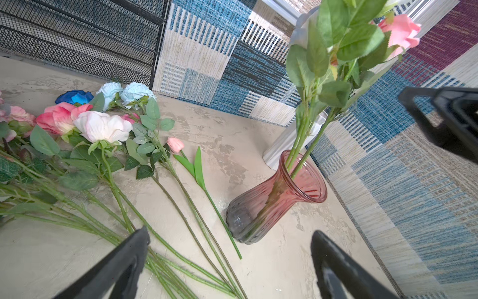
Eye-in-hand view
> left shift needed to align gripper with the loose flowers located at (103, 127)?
Yes
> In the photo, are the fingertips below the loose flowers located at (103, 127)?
Yes
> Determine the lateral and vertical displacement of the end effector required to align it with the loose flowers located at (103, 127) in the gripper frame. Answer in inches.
Left by 9.3 inches; down by 1.0 inches
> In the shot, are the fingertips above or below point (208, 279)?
Above
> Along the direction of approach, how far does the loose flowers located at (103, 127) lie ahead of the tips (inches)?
9.0 inches
